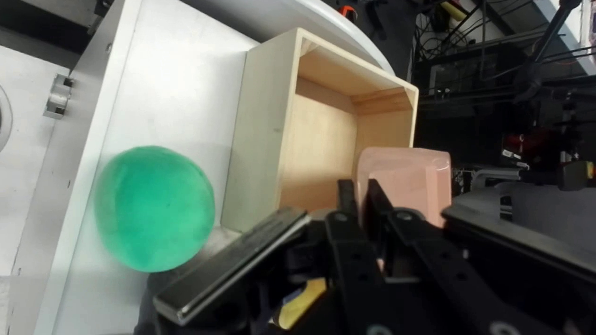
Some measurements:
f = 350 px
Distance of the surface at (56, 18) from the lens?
0.836 meters
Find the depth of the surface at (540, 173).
1.338 meters
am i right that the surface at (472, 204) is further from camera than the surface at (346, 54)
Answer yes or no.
Yes
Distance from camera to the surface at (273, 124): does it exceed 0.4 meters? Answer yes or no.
No
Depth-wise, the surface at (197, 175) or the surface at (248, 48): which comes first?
The surface at (197, 175)
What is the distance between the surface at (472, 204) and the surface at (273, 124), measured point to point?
1.231 meters
